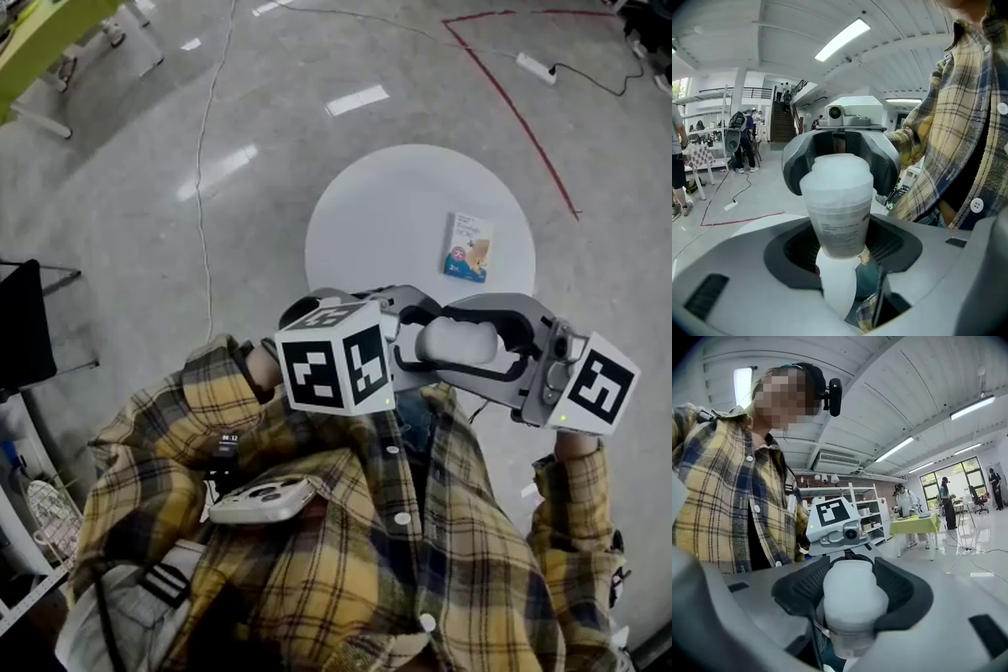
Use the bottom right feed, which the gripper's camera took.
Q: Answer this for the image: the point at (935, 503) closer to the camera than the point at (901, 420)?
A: No.
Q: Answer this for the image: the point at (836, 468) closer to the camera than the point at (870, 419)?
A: No.
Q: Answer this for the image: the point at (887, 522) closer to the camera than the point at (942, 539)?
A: No.
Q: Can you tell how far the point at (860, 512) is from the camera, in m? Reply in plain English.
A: 2.83 m, roughly.
